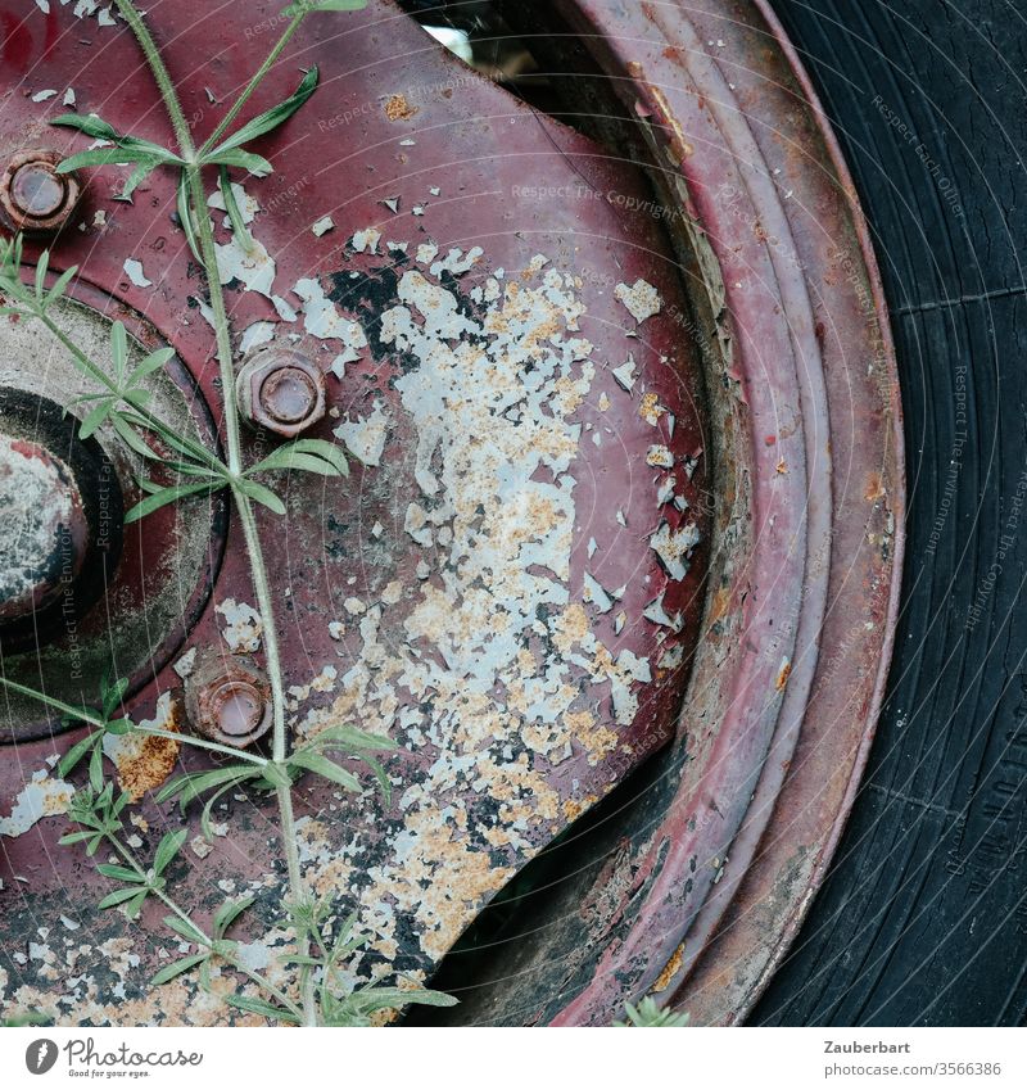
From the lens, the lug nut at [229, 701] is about 60.3 cm away.
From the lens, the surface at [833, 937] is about 61.2 cm away.
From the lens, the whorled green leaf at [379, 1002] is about 57.5 cm away.
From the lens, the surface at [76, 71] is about 59.1 cm away.
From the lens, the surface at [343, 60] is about 59.9 cm away.
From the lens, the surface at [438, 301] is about 60.9 cm away.
